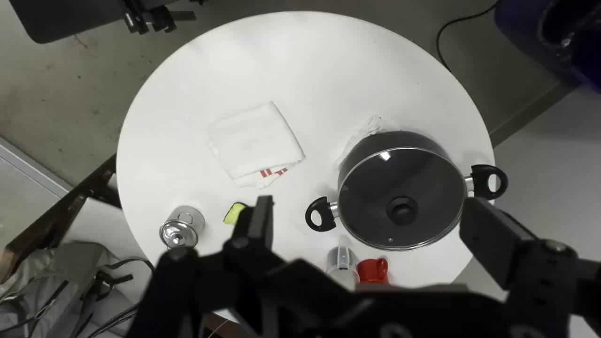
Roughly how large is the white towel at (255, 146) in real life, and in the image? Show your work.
Actual size: about 17.6 cm
Edge pixels: (233, 113), (276, 178)
Size in pixels = sqrt((276 - 233)^2 + (178 - 113)^2) = 78 px
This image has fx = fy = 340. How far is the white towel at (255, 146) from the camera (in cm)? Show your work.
Distance = focal length * actual size / size in pixels = 340 * 17.6 / 78 = 76.7 cm
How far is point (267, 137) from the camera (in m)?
0.756
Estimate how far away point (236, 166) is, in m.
0.798
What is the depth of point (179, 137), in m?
0.781
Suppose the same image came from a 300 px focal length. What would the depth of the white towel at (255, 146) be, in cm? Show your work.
Distance = focal length * actual size / size in pixels = 300 * 17.6 / 78 = 67.7 cm
